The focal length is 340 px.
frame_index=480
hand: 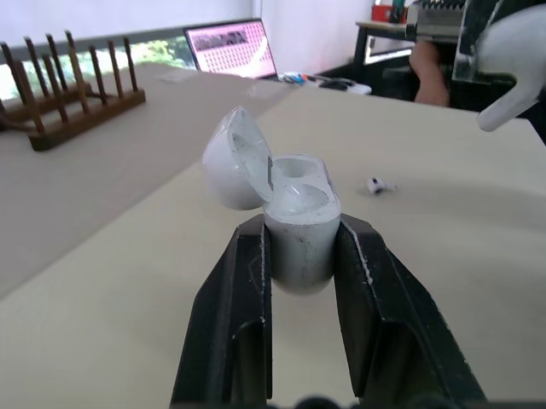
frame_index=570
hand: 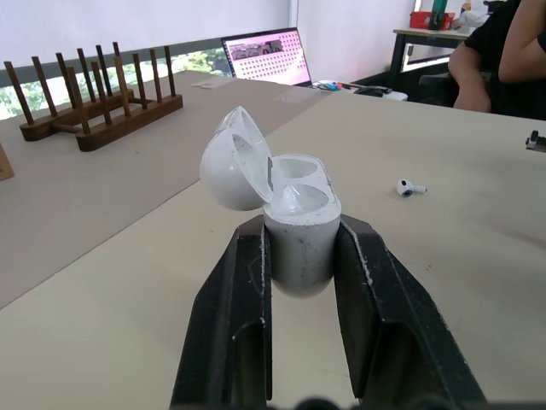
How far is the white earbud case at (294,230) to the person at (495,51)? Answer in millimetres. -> 1071
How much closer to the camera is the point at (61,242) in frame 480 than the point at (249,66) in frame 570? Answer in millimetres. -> 765
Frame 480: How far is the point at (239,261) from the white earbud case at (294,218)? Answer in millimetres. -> 18
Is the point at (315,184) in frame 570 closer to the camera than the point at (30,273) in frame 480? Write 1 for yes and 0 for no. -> 1
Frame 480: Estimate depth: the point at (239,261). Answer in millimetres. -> 72
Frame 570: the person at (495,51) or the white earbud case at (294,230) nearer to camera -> white earbud case
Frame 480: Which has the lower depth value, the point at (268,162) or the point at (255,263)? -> point at (255,263)
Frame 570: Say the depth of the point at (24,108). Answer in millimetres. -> 411
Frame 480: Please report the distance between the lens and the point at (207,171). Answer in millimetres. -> 82
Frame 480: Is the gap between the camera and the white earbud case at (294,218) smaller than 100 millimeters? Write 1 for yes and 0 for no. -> 1
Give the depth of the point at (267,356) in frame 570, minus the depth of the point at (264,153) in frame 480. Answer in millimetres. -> -36
